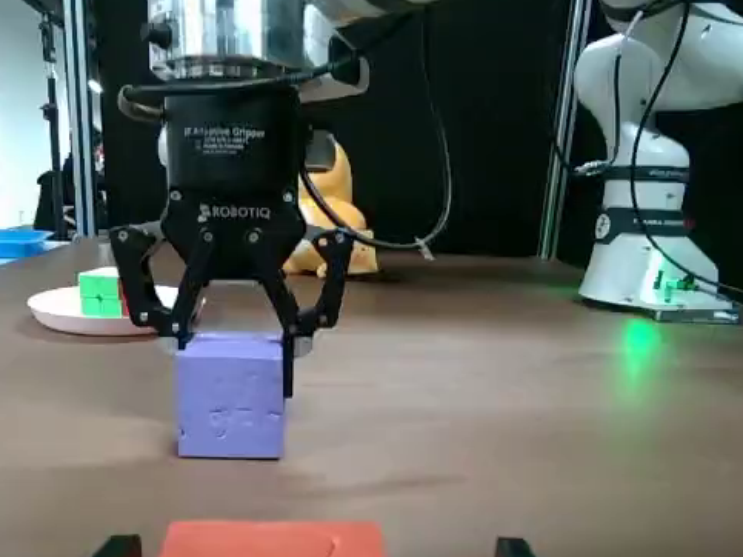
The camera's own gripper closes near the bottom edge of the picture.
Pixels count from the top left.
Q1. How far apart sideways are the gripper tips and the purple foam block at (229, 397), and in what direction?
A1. left 6.4 cm

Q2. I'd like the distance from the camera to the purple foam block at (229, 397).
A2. approx. 33.4 cm

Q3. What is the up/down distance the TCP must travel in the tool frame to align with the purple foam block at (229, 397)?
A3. up 0.2 cm

